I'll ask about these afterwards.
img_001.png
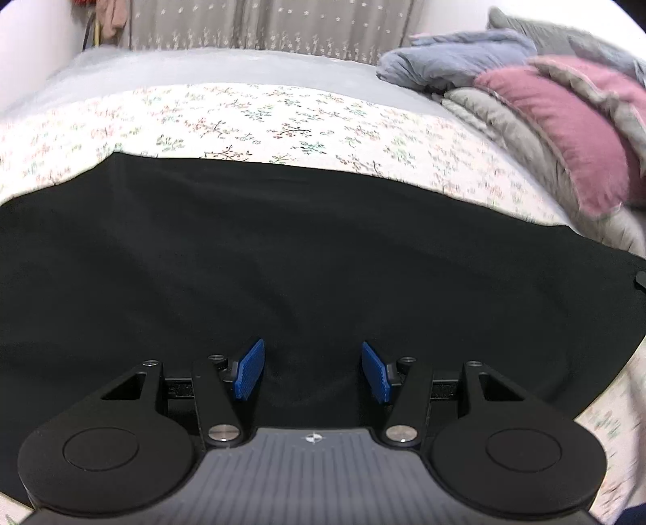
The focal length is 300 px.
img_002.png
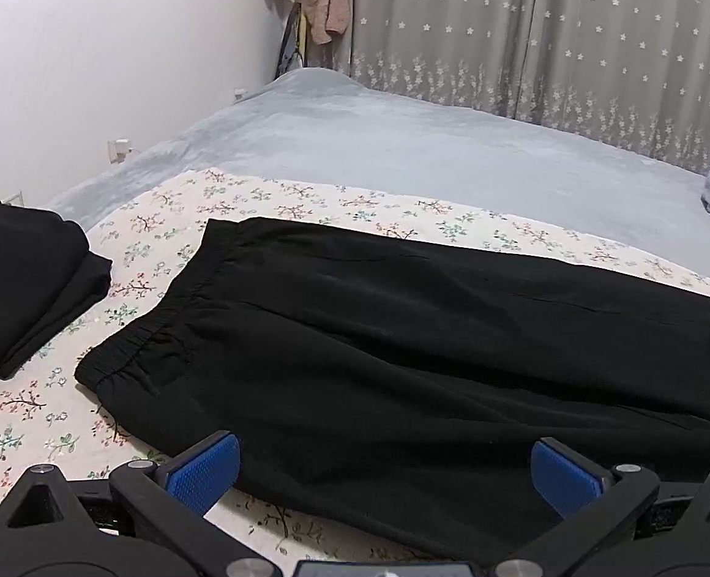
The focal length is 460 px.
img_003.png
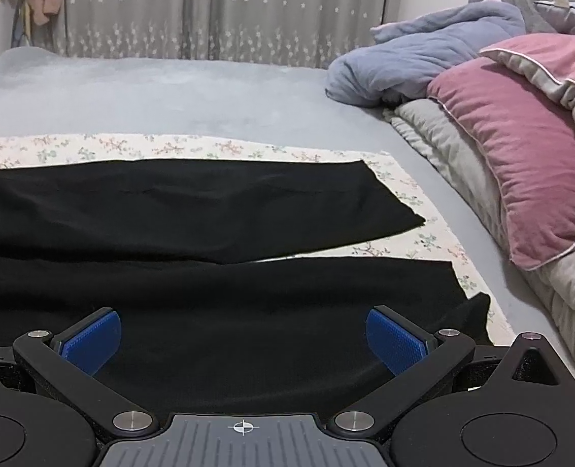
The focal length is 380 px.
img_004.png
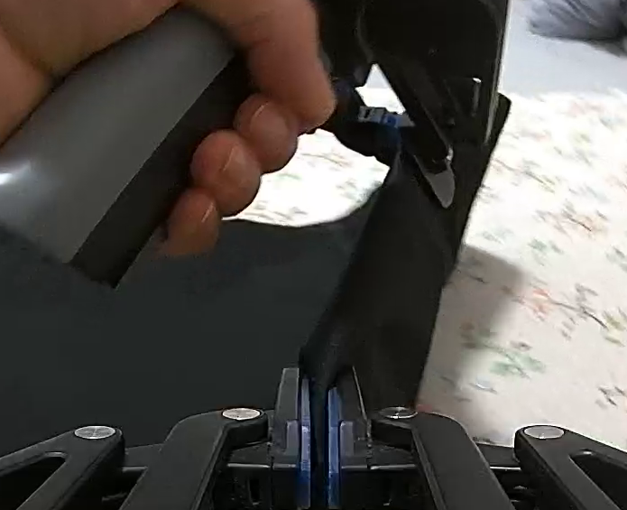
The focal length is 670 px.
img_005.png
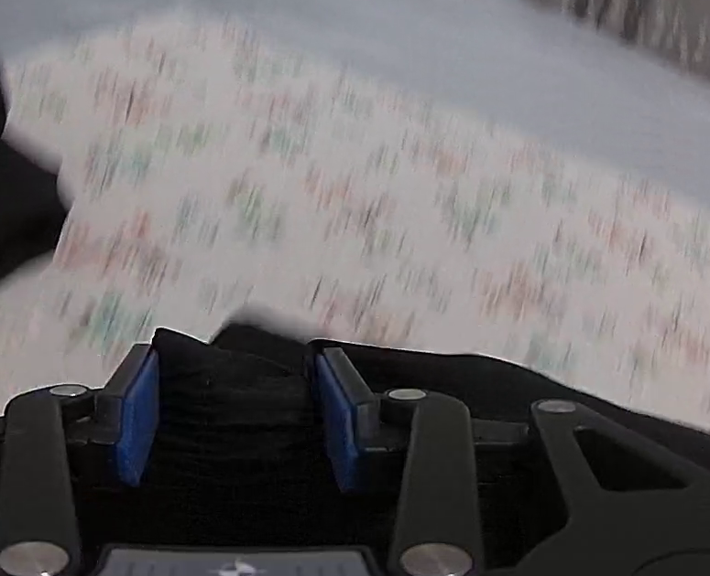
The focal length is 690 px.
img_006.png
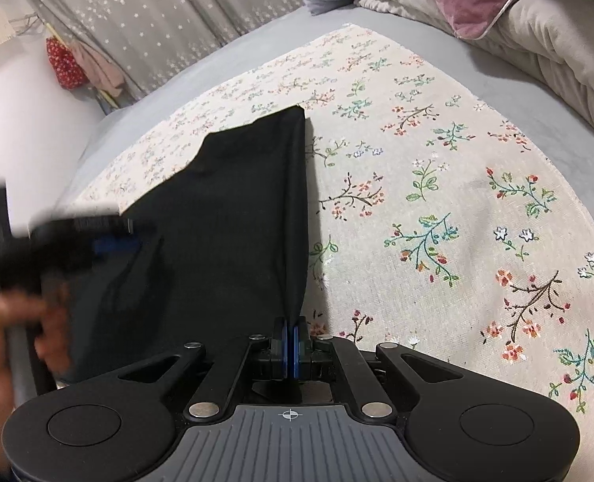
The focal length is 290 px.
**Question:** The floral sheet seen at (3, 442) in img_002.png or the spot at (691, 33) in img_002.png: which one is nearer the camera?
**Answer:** The floral sheet seen at (3, 442) in img_002.png

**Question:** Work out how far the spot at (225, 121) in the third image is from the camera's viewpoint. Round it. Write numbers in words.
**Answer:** Thirty-one inches

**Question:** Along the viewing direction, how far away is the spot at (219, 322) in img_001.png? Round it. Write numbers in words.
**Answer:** Six inches

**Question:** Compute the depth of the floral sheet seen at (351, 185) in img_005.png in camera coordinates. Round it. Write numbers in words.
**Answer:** Sixteen inches

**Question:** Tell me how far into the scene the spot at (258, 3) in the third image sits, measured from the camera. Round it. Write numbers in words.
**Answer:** Seventy-seven inches

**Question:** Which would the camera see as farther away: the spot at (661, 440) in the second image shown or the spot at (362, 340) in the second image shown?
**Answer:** The spot at (362, 340) in the second image shown

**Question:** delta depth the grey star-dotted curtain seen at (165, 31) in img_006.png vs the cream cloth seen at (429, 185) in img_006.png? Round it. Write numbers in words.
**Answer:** Fifty-seven inches

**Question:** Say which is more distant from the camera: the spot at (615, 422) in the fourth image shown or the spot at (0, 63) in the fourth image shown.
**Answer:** The spot at (615, 422) in the fourth image shown

